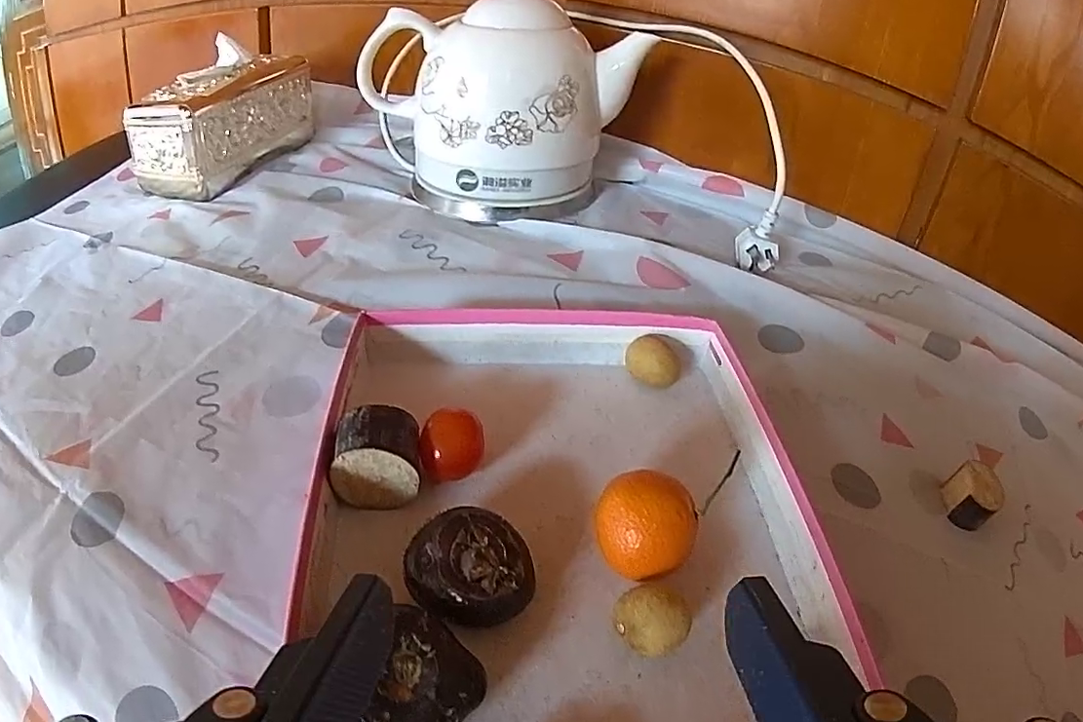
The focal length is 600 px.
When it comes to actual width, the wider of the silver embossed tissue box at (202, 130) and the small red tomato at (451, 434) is the silver embossed tissue box.
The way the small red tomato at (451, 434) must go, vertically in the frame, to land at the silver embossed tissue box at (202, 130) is up.
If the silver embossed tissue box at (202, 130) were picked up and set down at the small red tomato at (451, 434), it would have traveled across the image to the right.
